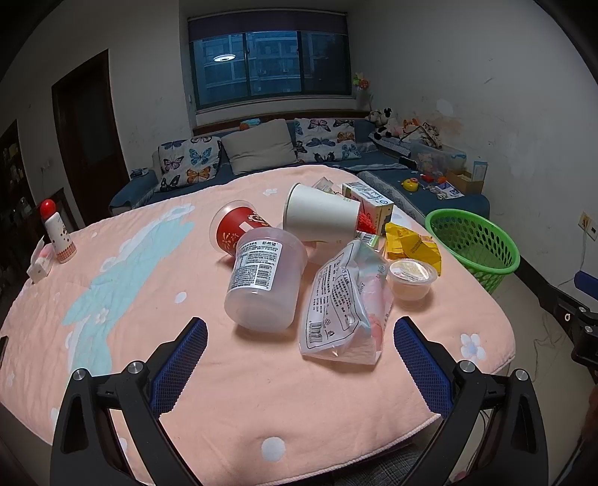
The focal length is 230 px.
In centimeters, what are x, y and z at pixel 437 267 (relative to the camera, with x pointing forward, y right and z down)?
(30.0, 20.8, 1.9)

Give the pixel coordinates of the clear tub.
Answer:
(265,280)

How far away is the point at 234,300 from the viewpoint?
217 mm

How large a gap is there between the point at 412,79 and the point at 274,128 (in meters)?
1.438

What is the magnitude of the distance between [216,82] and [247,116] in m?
0.655

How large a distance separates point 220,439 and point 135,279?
0.322 metres

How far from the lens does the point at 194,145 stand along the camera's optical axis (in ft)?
5.579

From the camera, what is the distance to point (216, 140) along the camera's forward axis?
1.772 meters

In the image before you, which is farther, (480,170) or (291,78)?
(291,78)

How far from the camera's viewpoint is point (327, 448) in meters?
0.143

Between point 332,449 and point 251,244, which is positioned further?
point 251,244

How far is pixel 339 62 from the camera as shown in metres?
2.262

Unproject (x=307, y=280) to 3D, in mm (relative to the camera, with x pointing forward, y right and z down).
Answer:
(314, 12, 36)

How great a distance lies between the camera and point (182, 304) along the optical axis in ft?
0.951

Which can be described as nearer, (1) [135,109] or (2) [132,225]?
(2) [132,225]

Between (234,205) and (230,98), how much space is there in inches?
110.84

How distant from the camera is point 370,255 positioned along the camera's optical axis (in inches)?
9.80

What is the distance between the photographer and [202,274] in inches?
13.33
